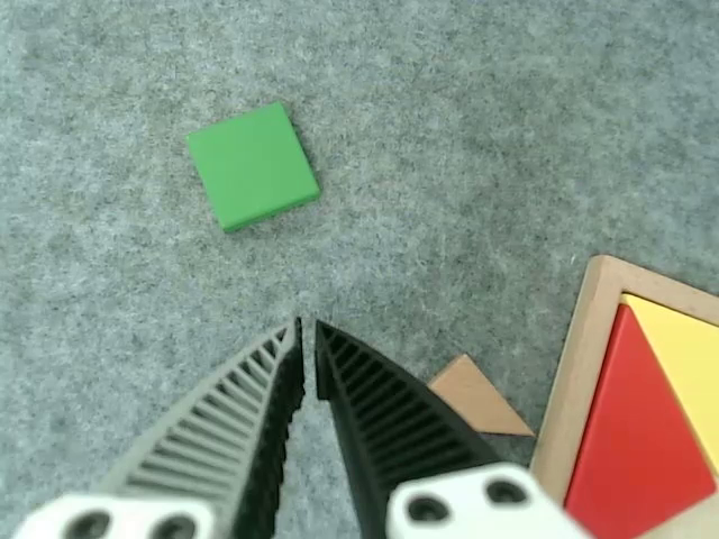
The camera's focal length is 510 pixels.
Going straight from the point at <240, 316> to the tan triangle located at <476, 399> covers 3.3 inches.
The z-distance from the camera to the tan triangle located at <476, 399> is 6.6 inches.
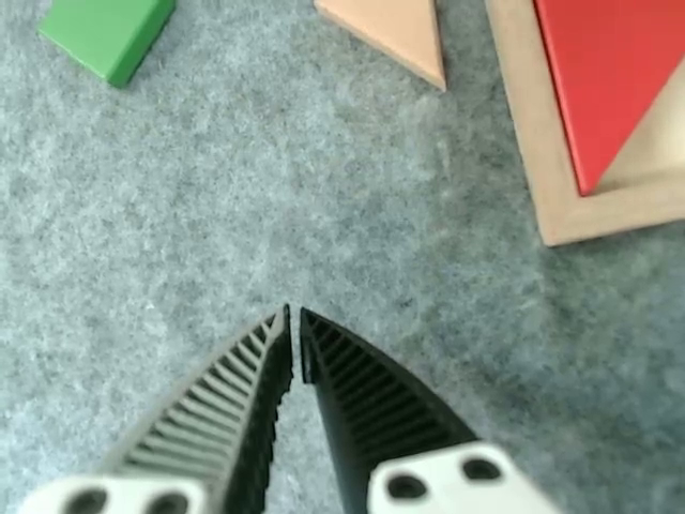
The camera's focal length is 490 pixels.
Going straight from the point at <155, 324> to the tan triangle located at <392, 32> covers 4.6 inches.
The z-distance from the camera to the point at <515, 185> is 5.2 inches.
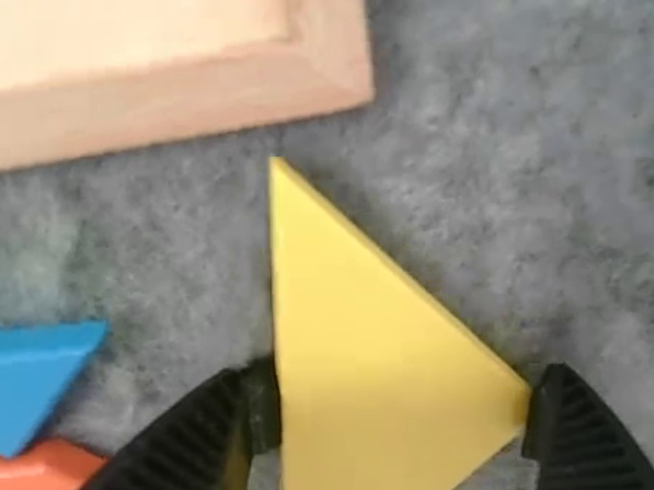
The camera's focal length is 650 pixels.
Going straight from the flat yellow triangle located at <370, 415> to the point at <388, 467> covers 0.5 inches.
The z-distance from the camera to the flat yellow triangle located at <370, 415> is 4.7 inches.
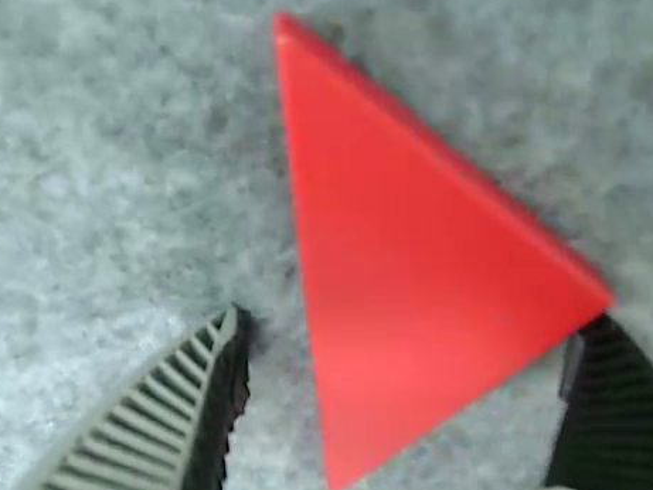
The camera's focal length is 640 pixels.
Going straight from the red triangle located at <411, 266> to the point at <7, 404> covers 3.6 inches.
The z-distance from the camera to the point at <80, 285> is 4.6 inches.
